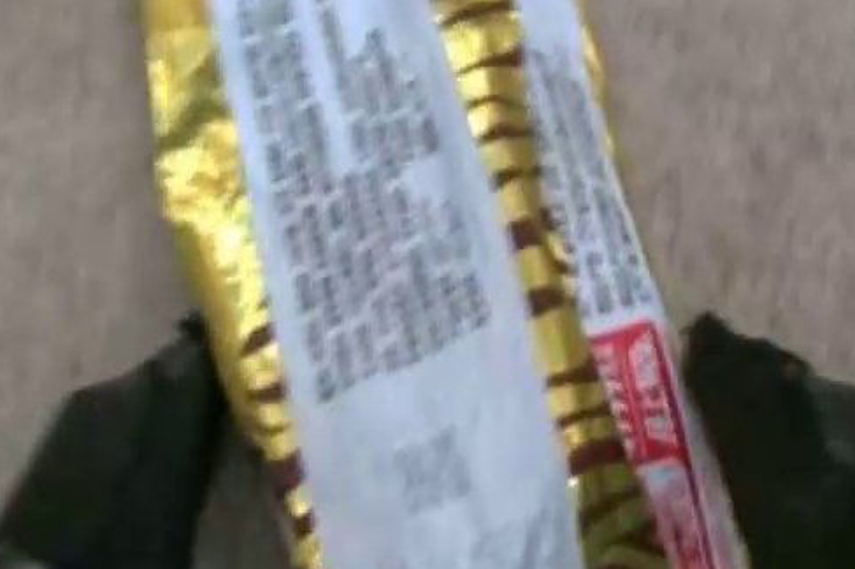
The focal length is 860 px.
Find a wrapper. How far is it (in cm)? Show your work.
Pixel: (432, 273)
Endpoints: (214, 350), (628, 215)
Span in the image = √((628 - 214)² + (350 - 215)²) = 435 px
Real span ≈ 6.0 cm
Depth = focal length · real span / span in the image = 860 · 6.0 / 435 = 11.9 cm
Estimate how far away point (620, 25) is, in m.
0.139
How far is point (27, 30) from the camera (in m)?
0.131
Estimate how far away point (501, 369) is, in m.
0.107
